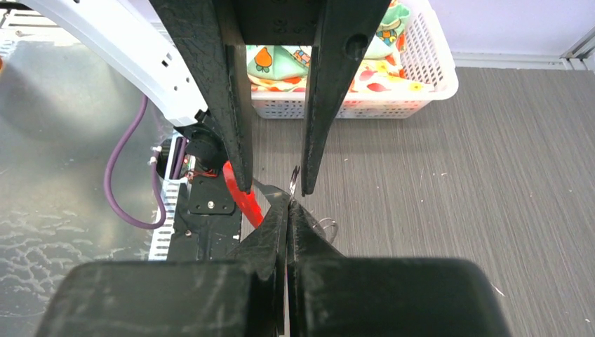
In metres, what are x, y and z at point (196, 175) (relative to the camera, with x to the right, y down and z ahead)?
(-0.153, 0.006, 0.479)

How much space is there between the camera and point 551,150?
21.16 inches

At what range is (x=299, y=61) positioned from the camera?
486 mm

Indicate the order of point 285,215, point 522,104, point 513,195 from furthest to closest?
point 522,104
point 513,195
point 285,215

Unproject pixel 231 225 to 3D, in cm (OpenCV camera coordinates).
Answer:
(-9.3, 7.9, 45.7)

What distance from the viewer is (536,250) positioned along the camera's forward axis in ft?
1.508

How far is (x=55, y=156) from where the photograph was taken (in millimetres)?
491

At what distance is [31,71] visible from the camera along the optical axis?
22.19 inches

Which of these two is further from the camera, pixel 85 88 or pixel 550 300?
pixel 85 88

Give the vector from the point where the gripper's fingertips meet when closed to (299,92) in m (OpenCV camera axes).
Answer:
(0.012, -0.133, 0.290)

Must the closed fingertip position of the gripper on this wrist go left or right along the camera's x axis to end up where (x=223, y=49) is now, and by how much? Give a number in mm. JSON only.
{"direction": "left", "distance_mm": 21}

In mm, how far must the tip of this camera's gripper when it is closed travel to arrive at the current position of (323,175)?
353

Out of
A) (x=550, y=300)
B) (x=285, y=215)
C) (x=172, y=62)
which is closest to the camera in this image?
(x=285, y=215)

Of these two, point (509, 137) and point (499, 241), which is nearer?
point (499, 241)

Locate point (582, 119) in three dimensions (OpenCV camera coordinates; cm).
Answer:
(54.7, -9.9, 56.9)

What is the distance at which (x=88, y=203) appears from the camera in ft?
1.508

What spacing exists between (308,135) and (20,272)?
1.641 feet

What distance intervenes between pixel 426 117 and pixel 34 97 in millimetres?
711

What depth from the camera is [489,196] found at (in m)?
0.494

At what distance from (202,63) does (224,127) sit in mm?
28

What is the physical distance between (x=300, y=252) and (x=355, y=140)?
463mm

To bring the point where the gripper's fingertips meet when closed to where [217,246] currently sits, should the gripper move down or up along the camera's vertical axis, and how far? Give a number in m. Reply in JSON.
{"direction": "down", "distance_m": 0.090}

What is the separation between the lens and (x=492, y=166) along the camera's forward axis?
1.701 feet

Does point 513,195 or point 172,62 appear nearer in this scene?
point 172,62

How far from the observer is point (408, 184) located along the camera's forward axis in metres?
0.498

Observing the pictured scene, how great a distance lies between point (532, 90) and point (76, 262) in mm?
849

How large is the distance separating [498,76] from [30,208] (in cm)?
86.1
